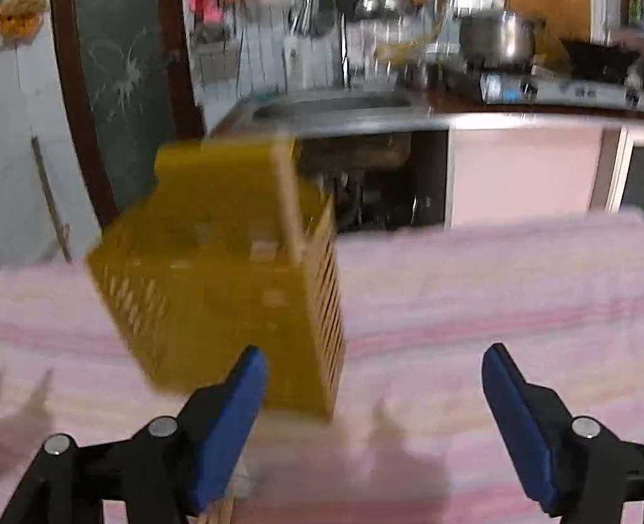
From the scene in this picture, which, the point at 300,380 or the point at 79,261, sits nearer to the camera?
the point at 300,380

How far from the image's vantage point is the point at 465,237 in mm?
400

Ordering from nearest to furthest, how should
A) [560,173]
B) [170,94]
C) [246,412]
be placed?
[246,412] → [560,173] → [170,94]

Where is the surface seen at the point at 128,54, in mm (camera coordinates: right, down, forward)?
(-802, -802, 1269)

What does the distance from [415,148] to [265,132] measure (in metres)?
0.467

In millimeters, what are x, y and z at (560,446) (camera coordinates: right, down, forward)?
(49, 40, 65)

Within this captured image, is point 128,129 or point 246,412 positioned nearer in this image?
point 246,412

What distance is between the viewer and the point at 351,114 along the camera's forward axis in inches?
37.37

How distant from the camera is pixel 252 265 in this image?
0.195m

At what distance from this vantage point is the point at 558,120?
2.820 ft

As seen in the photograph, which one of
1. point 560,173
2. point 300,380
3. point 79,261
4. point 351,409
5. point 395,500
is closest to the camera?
point 395,500

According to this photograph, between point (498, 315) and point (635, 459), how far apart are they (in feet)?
0.855

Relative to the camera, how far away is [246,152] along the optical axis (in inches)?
9.67

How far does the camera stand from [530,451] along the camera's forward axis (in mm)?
70

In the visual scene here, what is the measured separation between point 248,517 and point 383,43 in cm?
141.2

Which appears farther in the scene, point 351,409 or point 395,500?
point 351,409

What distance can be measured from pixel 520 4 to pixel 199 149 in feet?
4.934

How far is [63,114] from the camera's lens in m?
1.365

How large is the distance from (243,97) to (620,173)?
1358 millimetres

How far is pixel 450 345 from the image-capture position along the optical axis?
288mm

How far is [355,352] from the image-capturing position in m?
0.300

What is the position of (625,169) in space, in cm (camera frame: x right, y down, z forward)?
(95.7, -29.1, 94.6)

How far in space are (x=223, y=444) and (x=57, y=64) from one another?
1.842 metres
